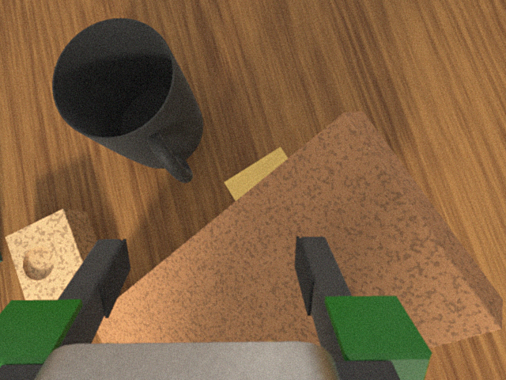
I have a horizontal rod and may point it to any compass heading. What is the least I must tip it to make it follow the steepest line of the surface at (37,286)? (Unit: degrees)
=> 0
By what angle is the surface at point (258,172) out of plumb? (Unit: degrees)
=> 90
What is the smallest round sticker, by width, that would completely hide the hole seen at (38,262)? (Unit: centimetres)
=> 2.7
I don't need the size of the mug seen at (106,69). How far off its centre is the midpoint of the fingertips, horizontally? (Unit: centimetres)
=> 13.4
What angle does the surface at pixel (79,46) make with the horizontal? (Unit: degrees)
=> 90
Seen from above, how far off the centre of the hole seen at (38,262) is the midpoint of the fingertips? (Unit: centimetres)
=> 16.5
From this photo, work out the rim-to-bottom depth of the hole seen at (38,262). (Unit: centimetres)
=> 0.6
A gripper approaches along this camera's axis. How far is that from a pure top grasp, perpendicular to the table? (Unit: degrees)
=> 10
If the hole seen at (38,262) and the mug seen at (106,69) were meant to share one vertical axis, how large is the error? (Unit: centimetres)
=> 14.8
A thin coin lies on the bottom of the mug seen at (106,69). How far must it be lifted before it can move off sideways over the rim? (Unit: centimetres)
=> 9.5
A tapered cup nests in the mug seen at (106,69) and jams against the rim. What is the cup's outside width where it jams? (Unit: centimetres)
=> 8.0
